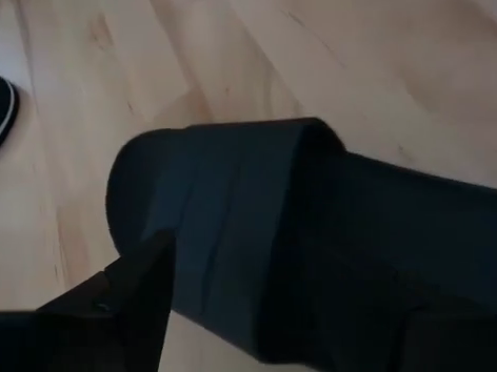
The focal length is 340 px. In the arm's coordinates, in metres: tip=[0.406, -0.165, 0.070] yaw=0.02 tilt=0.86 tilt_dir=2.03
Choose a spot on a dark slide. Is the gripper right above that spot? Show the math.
Dark slide: at (357, 261)
Spot straight below the gripper: (254, 254)
Error right in the image: about 0.035 m
Error up in the image: about -0.011 m
Image right, in the arm's axes = (cos(yaw), sin(yaw)) = (cos(0.02), sin(0.02)) = (1.000, 0.020)
Image up, in the arm's axes = (-sin(yaw), cos(yaw)) = (-0.020, 1.000)
Move = error right * image right + error up * image up = 0.035 * (1.000, 0.020) + (-0.011) * (-0.020, 1.000) = (0.035, -0.010) m
Target = tip + move = (0.406, -0.165) + (0.035, -0.010) = (0.441, -0.175) m
Length of the move = sqrt(0.035^2 + (-0.010)^2) = 0.036 m
Lined up (within 0.02 m)? 0.036 >= 0.02, so no
